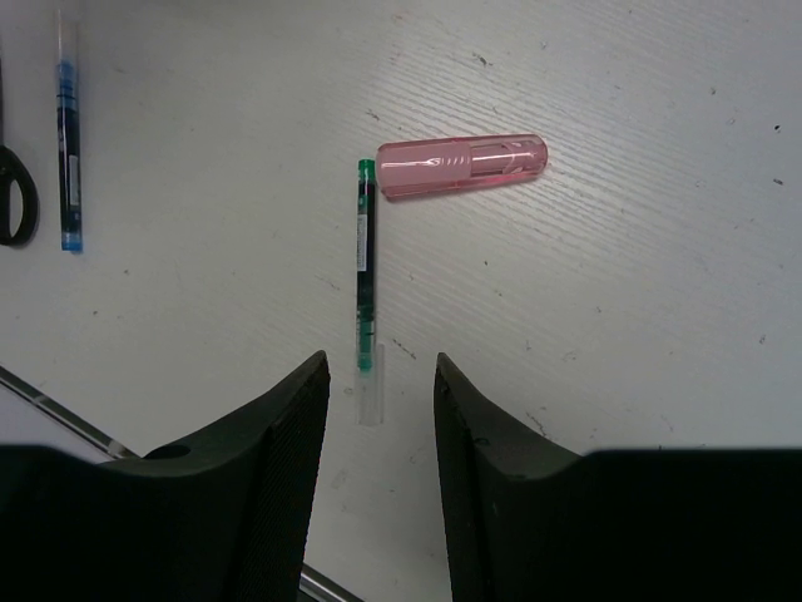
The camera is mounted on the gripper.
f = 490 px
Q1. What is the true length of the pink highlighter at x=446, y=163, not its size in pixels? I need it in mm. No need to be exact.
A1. Probably 85 millimetres.

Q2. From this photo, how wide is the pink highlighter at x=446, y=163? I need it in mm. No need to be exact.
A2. That'd be about 25 millimetres.

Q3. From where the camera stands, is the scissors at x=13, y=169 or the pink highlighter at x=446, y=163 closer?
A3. The pink highlighter is nearer.

